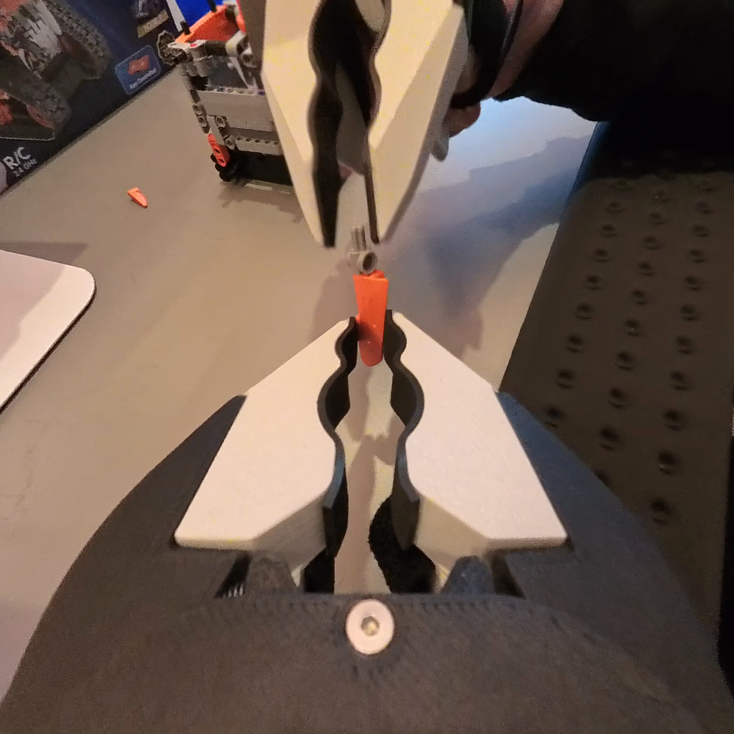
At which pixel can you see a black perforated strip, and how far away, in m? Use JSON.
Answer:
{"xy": [636, 321], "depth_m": 0.197}

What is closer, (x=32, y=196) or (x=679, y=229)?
(x=679, y=229)

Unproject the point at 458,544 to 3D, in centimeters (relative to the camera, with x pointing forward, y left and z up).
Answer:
(6.6, -1.5, -3.0)

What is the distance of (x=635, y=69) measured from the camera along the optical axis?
0.682ft

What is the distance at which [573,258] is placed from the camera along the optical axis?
22.3cm

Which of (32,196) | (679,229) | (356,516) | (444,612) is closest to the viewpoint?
(444,612)

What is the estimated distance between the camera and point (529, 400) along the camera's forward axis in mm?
185

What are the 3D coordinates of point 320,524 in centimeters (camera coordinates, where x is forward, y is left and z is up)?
(7.1, 0.8, -2.8)

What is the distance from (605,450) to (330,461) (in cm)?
14.5

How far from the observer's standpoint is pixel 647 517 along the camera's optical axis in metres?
0.154

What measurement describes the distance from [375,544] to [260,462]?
122 millimetres

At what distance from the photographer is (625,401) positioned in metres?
0.178

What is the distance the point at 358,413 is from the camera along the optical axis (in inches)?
8.35

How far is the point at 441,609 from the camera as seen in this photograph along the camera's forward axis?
51mm

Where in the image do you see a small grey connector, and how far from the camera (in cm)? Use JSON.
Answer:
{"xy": [362, 255], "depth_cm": 12.3}

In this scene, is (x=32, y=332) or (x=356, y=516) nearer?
(x=356, y=516)

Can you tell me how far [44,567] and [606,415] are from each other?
10.84 inches

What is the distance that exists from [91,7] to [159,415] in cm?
40.2

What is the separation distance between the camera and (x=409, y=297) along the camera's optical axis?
246 millimetres

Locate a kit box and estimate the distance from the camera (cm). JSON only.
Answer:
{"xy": [11, 21], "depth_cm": 31.1}

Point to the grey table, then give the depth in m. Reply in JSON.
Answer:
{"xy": [161, 346], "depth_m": 0.250}
